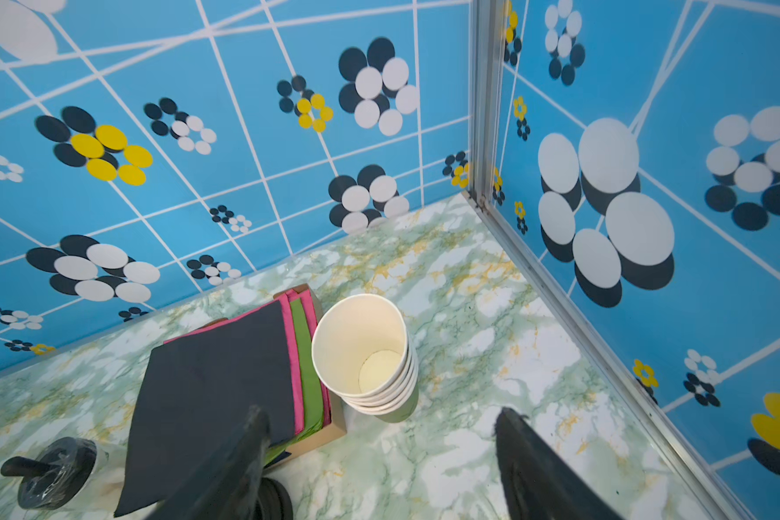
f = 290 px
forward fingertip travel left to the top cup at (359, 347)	7.5 in.
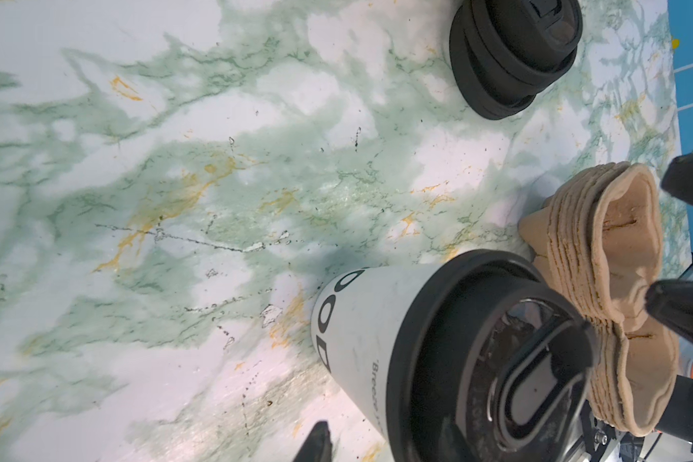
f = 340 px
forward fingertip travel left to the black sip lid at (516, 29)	7.5 in.
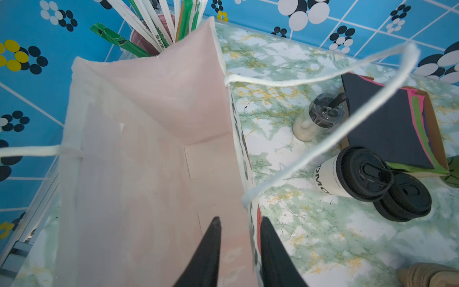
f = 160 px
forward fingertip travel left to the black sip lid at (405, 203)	6.3 in.
